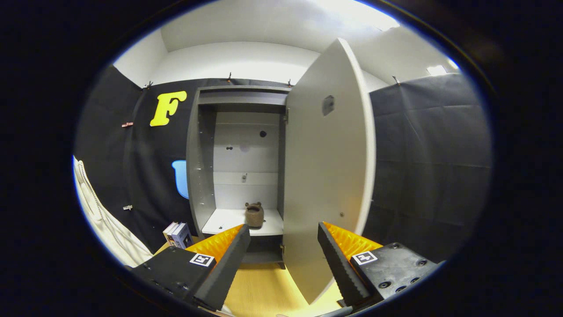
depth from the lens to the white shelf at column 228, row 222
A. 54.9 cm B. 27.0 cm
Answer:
A
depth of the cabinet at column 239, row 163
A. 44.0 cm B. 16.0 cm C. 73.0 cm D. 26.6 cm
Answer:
C
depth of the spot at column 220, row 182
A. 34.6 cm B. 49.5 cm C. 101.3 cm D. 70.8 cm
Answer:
D
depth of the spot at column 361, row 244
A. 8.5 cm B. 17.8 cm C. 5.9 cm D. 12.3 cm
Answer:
A
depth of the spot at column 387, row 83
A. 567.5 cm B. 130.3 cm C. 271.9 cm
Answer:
B
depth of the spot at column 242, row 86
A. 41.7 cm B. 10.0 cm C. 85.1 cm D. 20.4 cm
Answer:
A
